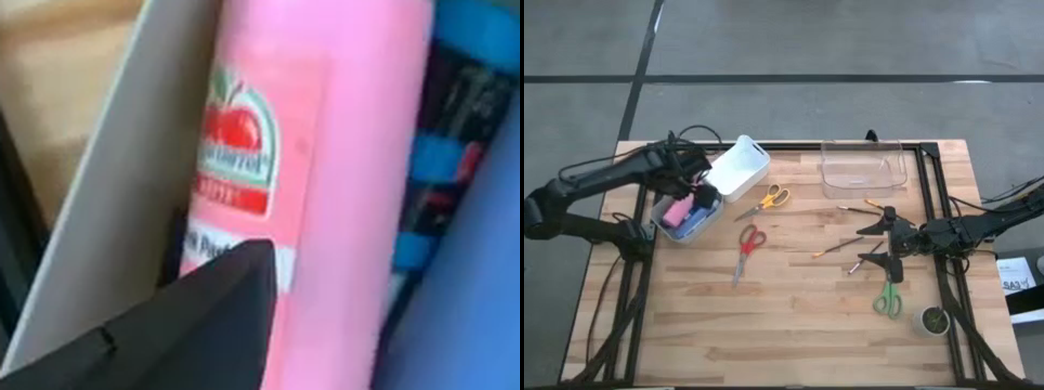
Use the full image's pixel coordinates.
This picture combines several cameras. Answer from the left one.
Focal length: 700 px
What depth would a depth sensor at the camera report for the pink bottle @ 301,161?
roughly 14.6 centimetres
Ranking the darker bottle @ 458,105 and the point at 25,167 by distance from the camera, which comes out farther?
the point at 25,167
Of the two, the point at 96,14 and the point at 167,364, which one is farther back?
the point at 96,14
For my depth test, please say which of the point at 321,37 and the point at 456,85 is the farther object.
the point at 456,85
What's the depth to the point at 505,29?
roughly 16.8 centimetres
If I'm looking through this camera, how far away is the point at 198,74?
roughly 16.6 centimetres
